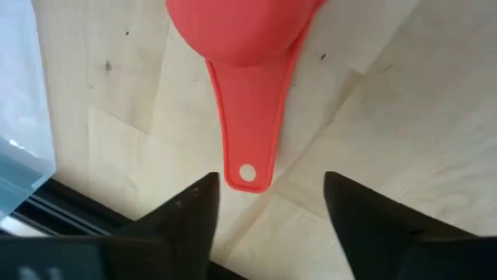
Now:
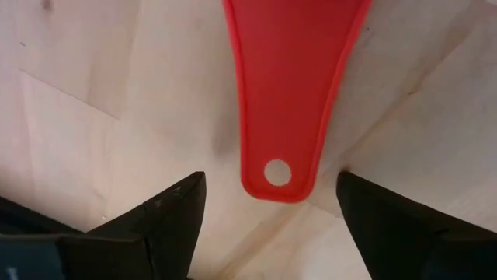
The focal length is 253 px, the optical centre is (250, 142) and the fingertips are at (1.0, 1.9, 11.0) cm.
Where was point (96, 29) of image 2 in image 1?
[136, 79]
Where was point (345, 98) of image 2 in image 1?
[287, 125]
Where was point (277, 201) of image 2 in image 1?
[248, 192]
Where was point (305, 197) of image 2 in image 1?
[266, 189]
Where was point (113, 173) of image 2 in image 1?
[144, 171]
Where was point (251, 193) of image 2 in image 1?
[231, 186]
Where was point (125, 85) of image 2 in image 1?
[153, 112]
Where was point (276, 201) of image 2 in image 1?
[248, 192]
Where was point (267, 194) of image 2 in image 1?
[242, 187]
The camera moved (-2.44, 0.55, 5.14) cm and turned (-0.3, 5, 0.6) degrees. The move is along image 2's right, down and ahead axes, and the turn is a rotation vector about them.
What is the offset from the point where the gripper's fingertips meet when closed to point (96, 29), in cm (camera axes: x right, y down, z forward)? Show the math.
Match in image 1: (136, 79)
Lens distortion: small
Corrected for the turn = (136, 79) rotated by (0.3, -5, -0.6) degrees = (107, 76)
Shift in y = 76 − 29 = 47 px
Pixels from centre = 76 − 142 = -66 px
Depth = (focal length × move down − pixels from centre × move ahead) / shift = (253 × 0.55 − (-66) × 5.14) / 47 = (139.15 − (-339.24)) / 47 = 478.39 / 47 = 10.2 cm
Right of the camera = (x − centre x) × depth / focal length = (96 − 250) × 10.2 / 253 = -6.2 cm
Down from the camera = (y − centre y) × depth / focal length = (29 − 142) × 10.2 / 253 = -4.6 cm
Offset = (right, down, depth) − fingertips = (-6.2, -4.6, 10.2) − (1.0, 1.9, 11.0) = (-7.2, -6.5, -0.8) cm
If I closed now, would that point be between the fingertips? no
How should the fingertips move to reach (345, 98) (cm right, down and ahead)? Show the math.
Match in image 1: (287, 125)
Lens distortion: small
Corrected for the turn = (287, 125) rotated by (0.3, -5, -0.6) degrees = (265, 124)
Shift in x = 265 − 345 = -80 px
Pixels from centre = 265 − 250 = 15 px
Depth = (focal length × move right − pixels from centre × move ahead) / shift = (253 × (-2.44) − 15 × 5.14) / (-80) = (-617.32 − 77.1) / (-80) = -694.42 / (-80) = 8.7 cm
Right of the camera = (x − centre x) × depth / focal length = (345 − 250) × 8.7 / 253 = 3.3 cm
Down from the camera = (y − centre y) × depth / focal length = (98 − 142) × 8.7 / 253 = -1.5 cm
Offset = (right, down, depth) − fingertips = (3.3, -1.5, 8.7) − (1.0, 1.9, 11.0) = (2.3, -3.4, -2.3) cm
If I closed now, would that point be between the fingertips? no
